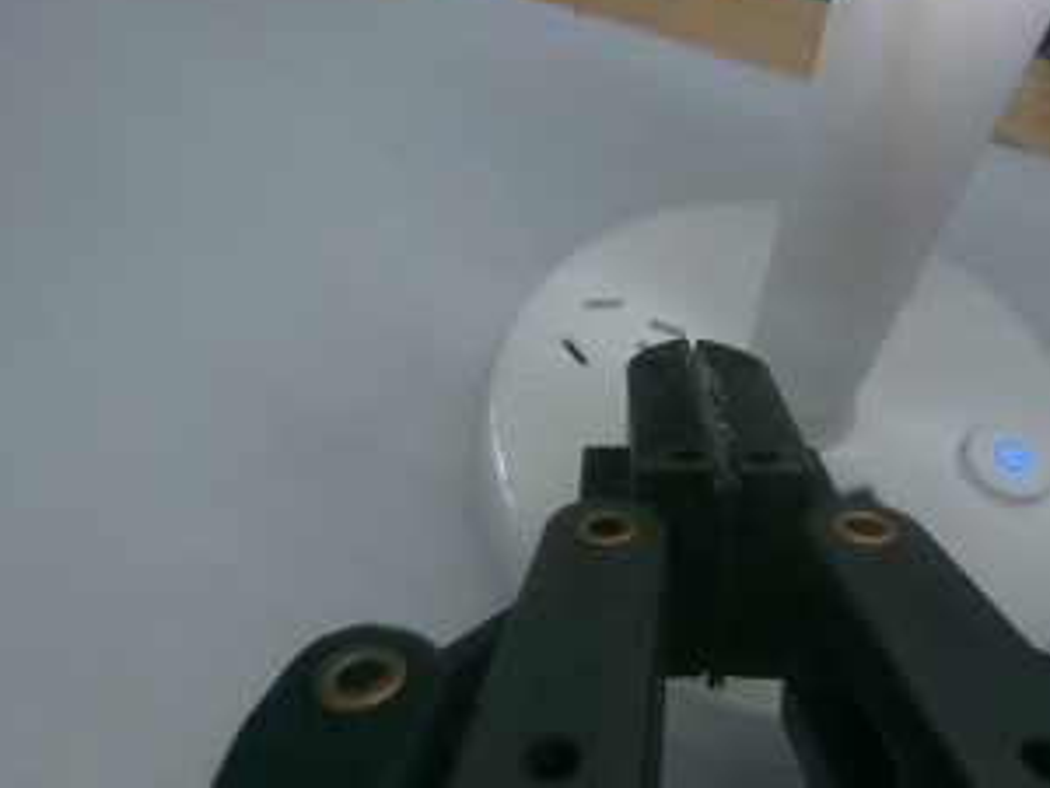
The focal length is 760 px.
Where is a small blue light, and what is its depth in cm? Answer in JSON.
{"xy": [1009, 453], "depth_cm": 13.7}
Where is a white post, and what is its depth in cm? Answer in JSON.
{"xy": [943, 8], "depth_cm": 7.3}
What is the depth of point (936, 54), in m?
0.077
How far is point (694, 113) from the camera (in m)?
0.244
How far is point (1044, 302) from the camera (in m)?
0.202
